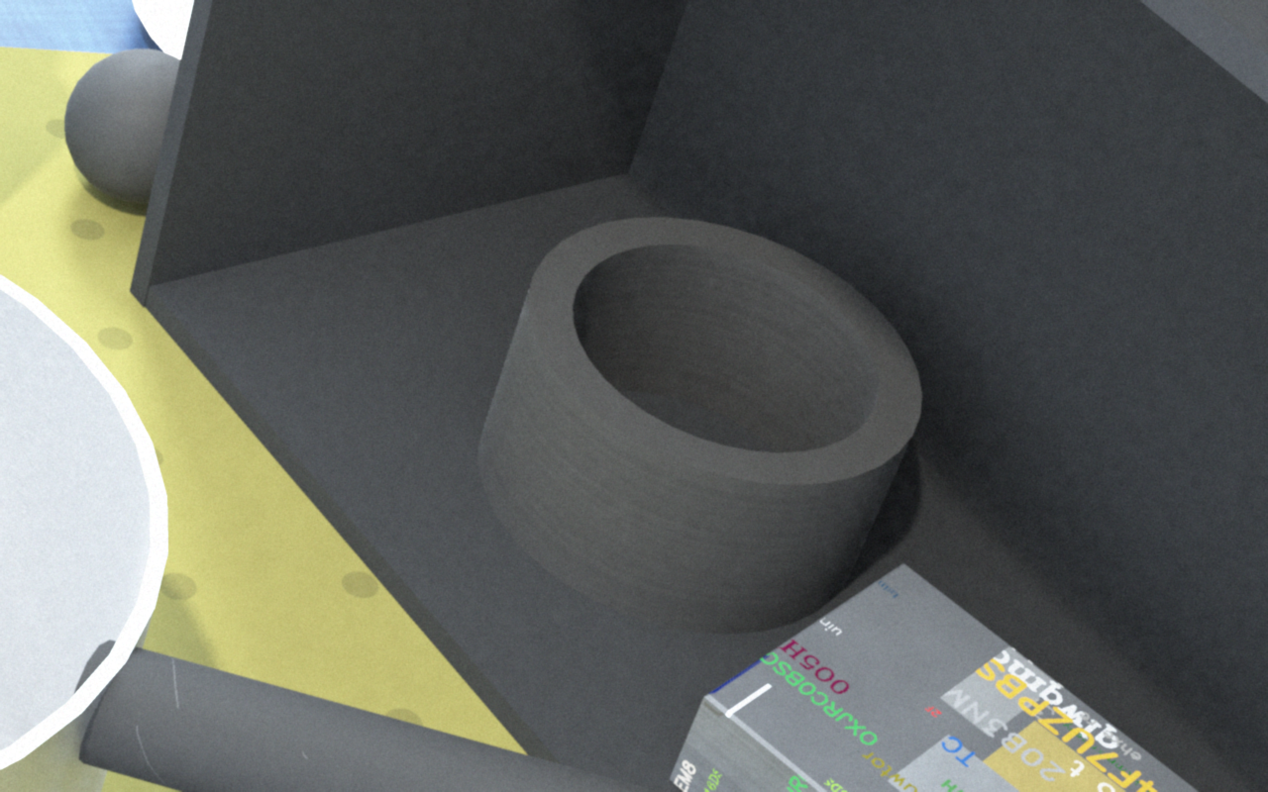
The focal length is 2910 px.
the ball at (121, 121) depth value:
28.8 in
estimated 3D distance, point (235, 0) to the ball at (121, 121):
2.7 in
Euclidean distance point (177, 539) to point (353, 650):
1.9 in
